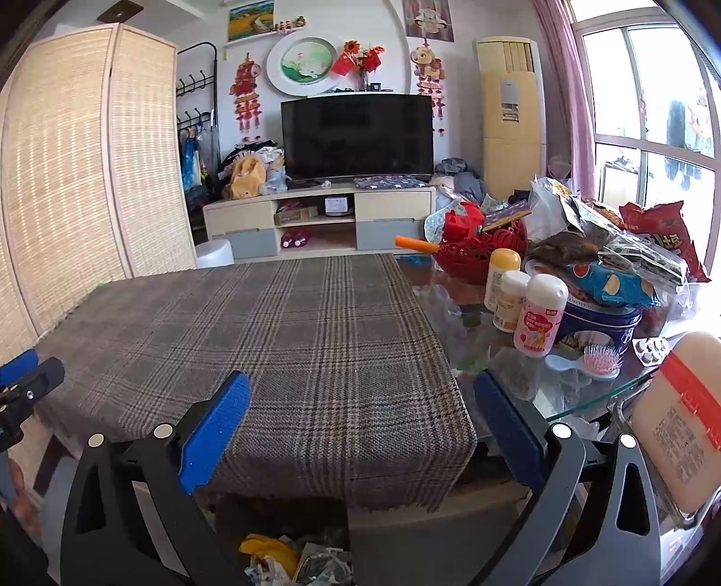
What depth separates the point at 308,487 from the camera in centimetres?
25.9

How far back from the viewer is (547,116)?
4.292 ft

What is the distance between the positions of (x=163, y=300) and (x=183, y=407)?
378 mm

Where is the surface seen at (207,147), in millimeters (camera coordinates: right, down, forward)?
(-1205, -1187, 1729)

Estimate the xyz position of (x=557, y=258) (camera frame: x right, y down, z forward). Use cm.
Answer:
(35.5, -7.0, 40.4)

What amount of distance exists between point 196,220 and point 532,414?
232.0 centimetres

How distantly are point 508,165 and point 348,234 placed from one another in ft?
4.114

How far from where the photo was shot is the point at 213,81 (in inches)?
59.70

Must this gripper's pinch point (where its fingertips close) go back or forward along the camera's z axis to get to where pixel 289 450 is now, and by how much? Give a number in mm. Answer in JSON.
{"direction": "forward", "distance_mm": 100}

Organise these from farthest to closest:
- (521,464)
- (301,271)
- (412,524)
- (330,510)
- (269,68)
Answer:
(269,68) > (301,271) > (412,524) > (330,510) > (521,464)

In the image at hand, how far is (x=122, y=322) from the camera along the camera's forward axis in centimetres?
44.4

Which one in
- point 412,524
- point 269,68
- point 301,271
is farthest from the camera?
point 269,68

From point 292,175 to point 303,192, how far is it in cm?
41.2

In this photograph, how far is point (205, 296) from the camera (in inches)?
21.04

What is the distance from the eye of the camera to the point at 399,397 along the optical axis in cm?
28.7

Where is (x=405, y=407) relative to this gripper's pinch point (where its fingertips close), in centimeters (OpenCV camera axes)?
(4.7, 8.0, 14.3)

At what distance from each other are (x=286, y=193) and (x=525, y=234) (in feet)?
4.764

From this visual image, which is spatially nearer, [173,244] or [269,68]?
[173,244]

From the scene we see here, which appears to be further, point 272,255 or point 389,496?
point 272,255

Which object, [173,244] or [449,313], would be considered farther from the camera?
[173,244]

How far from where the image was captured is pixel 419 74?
1613 mm

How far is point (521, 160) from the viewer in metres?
1.459

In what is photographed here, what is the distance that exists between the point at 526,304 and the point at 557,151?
1.922 metres

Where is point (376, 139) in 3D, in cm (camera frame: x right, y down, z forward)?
(11.6, -112.3, 176.3)

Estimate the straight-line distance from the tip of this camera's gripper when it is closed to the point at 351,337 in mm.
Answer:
264

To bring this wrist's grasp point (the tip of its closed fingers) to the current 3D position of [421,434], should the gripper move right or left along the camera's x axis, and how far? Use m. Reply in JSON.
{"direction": "right", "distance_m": 0.058}

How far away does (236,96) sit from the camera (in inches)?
64.82
